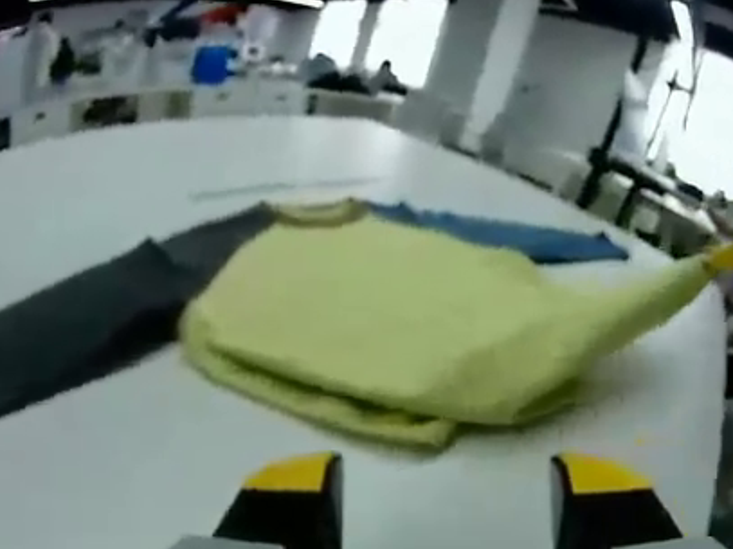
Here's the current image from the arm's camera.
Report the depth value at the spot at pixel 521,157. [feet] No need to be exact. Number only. 14
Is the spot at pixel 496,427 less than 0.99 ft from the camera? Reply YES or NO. YES
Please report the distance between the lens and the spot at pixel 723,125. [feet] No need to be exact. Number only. 8
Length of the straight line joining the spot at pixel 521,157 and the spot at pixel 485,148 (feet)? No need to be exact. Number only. 3
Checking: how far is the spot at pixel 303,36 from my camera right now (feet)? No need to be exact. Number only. 18
